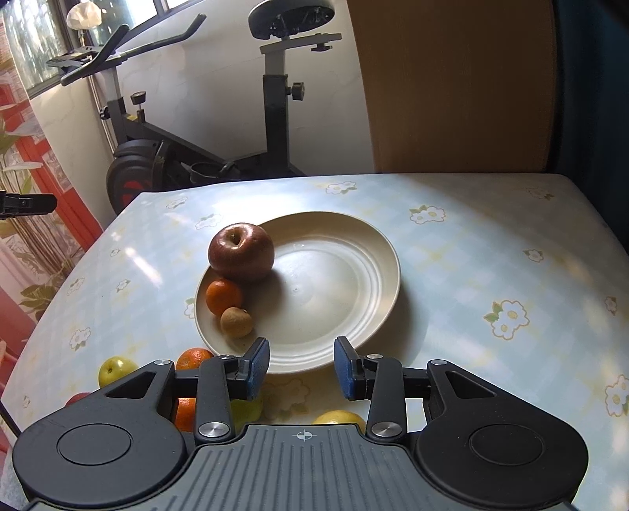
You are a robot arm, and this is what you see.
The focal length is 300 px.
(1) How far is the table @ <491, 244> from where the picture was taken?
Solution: The table @ <491, 244> lies at roughly 11 in from the camera.
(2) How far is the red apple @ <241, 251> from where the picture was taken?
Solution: The red apple @ <241, 251> lies at roughly 10 in from the camera.
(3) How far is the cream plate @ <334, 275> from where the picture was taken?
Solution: The cream plate @ <334, 275> lies at roughly 11 in from the camera.
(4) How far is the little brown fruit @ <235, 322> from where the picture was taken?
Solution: The little brown fruit @ <235, 322> lies at roughly 10 in from the camera.
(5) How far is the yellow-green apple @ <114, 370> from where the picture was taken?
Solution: The yellow-green apple @ <114, 370> lies at roughly 9 in from the camera.
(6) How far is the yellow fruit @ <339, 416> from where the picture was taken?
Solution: The yellow fruit @ <339, 416> lies at roughly 6 in from the camera.
